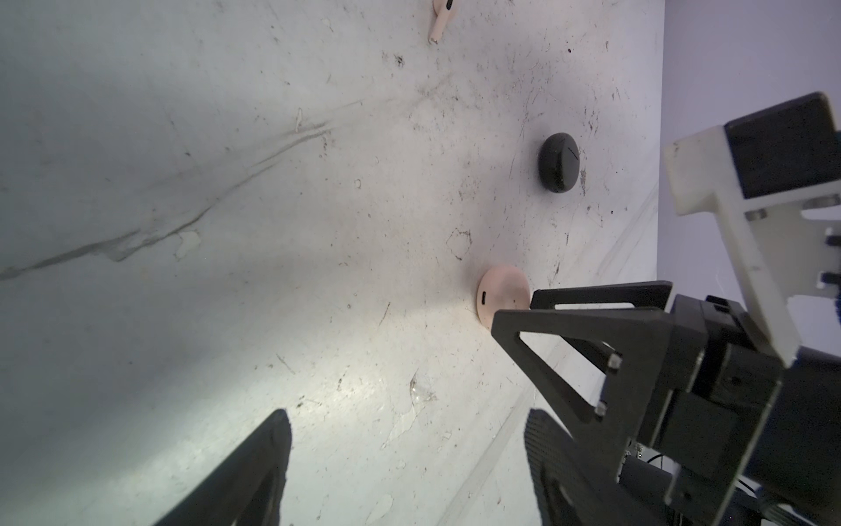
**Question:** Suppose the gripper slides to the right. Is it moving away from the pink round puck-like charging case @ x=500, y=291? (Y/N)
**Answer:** N.

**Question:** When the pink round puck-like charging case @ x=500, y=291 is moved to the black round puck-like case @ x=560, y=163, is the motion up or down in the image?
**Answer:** up

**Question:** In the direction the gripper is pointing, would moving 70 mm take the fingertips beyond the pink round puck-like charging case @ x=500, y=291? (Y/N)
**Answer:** N.

